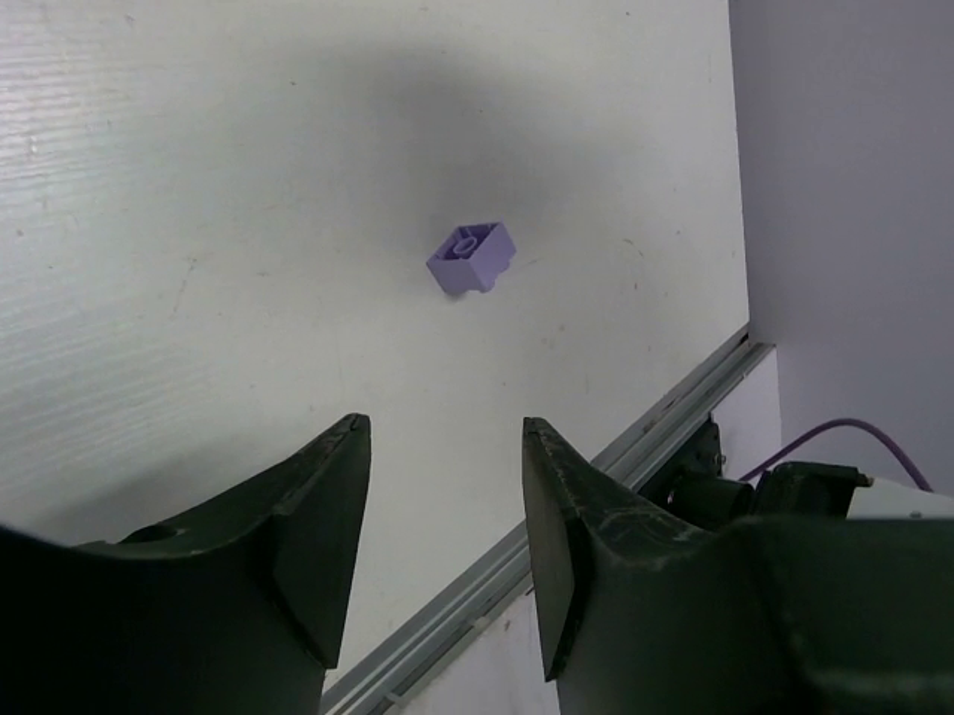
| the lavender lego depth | 28 cm |
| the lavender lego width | 5 cm |
